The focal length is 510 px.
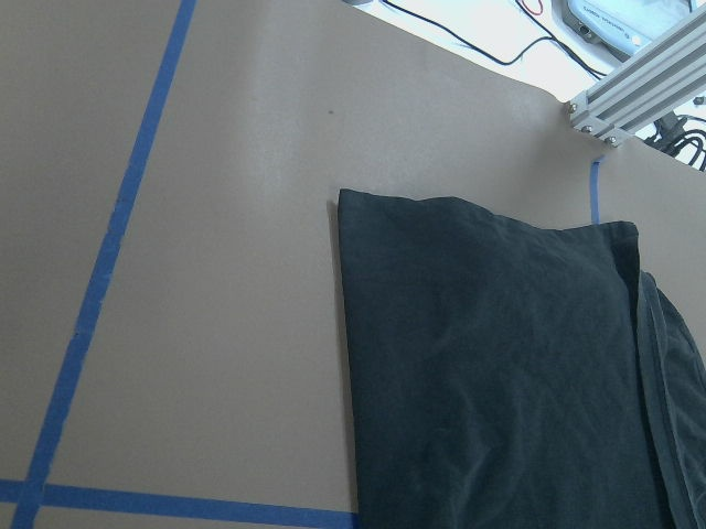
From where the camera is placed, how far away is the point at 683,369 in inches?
18.50

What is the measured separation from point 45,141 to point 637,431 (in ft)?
1.59

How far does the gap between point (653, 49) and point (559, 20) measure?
0.38 meters

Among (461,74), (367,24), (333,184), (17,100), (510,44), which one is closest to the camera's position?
(17,100)

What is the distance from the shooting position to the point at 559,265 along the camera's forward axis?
17.50 inches

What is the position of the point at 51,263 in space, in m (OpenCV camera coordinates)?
(-0.168, -0.002, 0.285)

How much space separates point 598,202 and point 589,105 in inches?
3.70

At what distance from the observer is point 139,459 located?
0.27 m

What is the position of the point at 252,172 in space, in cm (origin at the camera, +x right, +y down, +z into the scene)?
(-7.0, -6.6, 35.5)

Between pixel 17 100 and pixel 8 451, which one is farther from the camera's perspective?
pixel 17 100

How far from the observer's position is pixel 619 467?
40.5 cm

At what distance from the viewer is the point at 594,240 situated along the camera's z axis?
47.7 cm

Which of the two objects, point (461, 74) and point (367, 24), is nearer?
point (367, 24)

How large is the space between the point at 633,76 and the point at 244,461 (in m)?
0.45

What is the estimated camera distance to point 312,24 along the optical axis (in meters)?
0.42

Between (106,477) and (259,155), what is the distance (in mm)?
220

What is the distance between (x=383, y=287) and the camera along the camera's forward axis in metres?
0.36

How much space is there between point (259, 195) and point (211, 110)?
6.9cm

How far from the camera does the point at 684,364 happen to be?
0.47 meters

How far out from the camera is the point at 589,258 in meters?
0.47

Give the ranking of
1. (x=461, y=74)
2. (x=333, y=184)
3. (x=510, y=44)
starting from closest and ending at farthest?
(x=333, y=184) → (x=461, y=74) → (x=510, y=44)

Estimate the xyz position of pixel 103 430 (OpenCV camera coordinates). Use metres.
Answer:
(-0.132, 0.086, 0.271)
